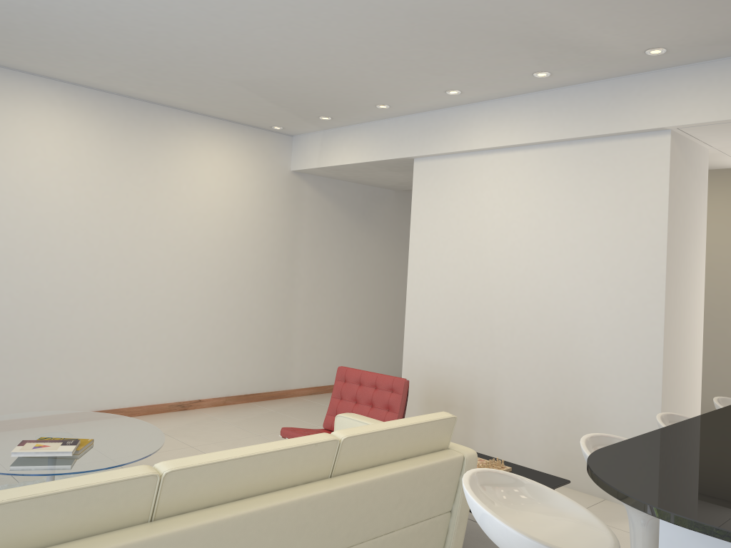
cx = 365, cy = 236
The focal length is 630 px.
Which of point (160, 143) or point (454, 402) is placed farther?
point (160, 143)

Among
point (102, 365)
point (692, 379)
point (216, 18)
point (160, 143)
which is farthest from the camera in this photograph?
point (160, 143)

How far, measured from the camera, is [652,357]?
4565 mm

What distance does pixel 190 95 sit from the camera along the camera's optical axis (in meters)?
6.15

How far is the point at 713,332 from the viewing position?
742cm

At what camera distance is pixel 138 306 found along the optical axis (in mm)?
6385

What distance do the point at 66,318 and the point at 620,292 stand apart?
4866 mm

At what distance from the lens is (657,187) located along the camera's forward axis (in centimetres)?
464

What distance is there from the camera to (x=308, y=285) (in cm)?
791

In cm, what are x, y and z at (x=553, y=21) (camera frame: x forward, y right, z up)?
(387, 115, 132)

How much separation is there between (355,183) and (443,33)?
438 cm

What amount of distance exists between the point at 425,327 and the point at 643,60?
3.03m

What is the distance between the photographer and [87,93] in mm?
6026

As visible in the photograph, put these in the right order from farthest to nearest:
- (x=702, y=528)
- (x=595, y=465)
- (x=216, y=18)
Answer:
1. (x=216, y=18)
2. (x=595, y=465)
3. (x=702, y=528)

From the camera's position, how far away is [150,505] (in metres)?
2.06

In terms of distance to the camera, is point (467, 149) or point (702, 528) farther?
point (467, 149)

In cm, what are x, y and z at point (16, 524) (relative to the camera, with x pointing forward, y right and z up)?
(177, -98, -81)

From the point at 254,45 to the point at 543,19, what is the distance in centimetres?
204

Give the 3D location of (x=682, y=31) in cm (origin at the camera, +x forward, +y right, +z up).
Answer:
(390, 195, 127)

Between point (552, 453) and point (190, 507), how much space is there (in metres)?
3.66

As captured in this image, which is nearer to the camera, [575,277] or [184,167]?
[575,277]

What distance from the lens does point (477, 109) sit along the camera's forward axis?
18.9ft

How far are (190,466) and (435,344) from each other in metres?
4.09
